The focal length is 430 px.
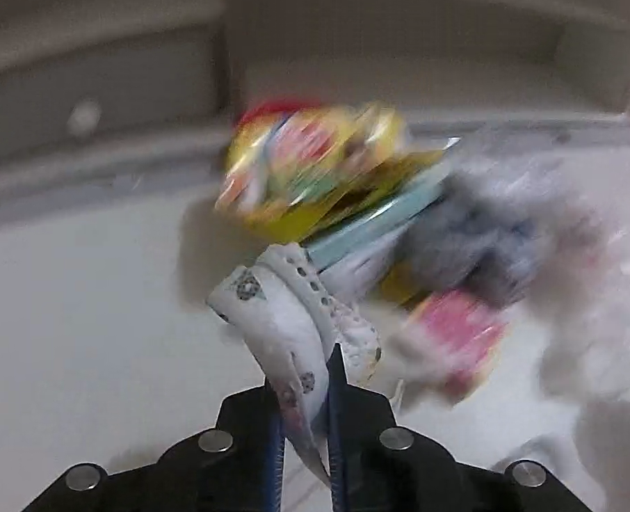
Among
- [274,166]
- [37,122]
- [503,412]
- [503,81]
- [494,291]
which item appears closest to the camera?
[503,412]

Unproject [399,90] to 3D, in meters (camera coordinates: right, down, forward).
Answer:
(0.089, -0.172, 0.414)

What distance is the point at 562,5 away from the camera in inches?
13.44

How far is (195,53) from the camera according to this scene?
0.30 m

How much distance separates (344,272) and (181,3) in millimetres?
262

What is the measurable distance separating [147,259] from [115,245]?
29 mm

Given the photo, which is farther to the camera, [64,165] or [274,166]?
[64,165]

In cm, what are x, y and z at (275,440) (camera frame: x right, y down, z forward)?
(-0.8, 3.7, 8.0)

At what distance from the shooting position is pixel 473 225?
225 millimetres

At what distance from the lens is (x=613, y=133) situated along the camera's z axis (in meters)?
0.41

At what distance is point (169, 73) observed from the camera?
0.31 m

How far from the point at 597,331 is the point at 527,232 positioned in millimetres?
86

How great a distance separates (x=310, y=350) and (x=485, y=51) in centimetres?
55.8

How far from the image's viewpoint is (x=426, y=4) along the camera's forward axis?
439 millimetres

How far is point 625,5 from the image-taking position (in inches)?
14.34

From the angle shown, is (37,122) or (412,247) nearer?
(412,247)

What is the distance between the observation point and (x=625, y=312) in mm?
244

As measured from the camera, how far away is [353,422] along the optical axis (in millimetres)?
84

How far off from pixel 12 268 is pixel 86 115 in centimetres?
13.9

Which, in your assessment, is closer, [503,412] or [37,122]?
[503,412]

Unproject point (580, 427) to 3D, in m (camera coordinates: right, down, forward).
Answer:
(0.150, 0.096, 0.192)

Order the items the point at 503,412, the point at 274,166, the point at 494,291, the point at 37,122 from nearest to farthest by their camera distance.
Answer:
the point at 503,412, the point at 494,291, the point at 274,166, the point at 37,122

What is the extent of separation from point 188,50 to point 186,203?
0.12 metres
